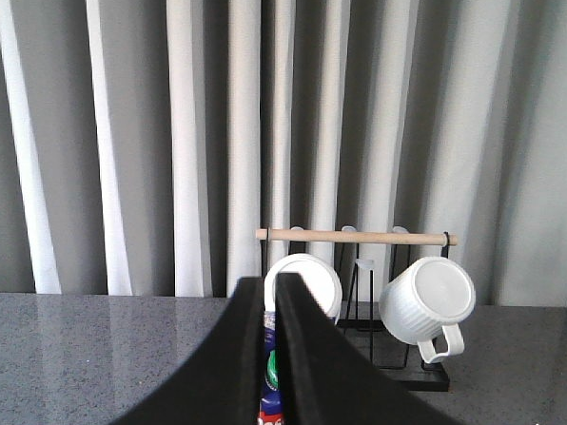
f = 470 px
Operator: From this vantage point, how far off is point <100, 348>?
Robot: 63.4 cm
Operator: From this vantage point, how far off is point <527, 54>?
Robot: 65.3 cm
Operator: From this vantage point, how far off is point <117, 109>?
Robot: 63.4 cm
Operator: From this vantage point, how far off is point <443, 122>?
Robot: 67.3 cm
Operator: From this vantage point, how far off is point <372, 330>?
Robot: 67.1 cm
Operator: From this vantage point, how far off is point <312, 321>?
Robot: 8.9 cm
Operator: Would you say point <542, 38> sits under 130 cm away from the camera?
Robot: yes
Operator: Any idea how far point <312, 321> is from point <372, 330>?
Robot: 61.1 cm
